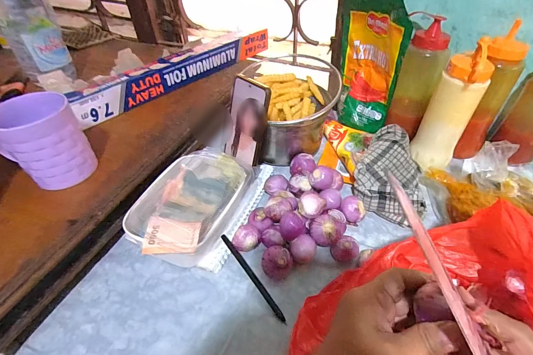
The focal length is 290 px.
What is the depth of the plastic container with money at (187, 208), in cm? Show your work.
Edge pixels: (223, 152), (150, 255)
Actual span across the view ≈ 18.3 cm
Span in the image = √((223 − 150)² + (255 − 152)²) = 126 px
Distance from the camera = focal length × actual span ÷ span in the image = 290 × 18.3 ÷ 126 = 42.1 cm
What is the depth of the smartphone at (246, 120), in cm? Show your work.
Edge pixels: (253, 80), (242, 163)
Actual span across the view ≈ 13.3 cm
Span in the image = √((253 − 242)² + (163 − 80)²) = 84 px
Distance from the camera = focal length × actual span ÷ span in the image = 290 × 13.3 ÷ 84 = 45.9 cm
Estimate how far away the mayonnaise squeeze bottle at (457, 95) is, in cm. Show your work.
Edge pixels: (488, 37), (421, 168)
Actual span across the view ≈ 24.0 cm
Span in the image = √((488 − 421)² + (168 − 37)²) = 147 px
Distance from the camera = focal length × actual span ÷ span in the image = 290 × 24.0 ÷ 147 = 47.3 cm
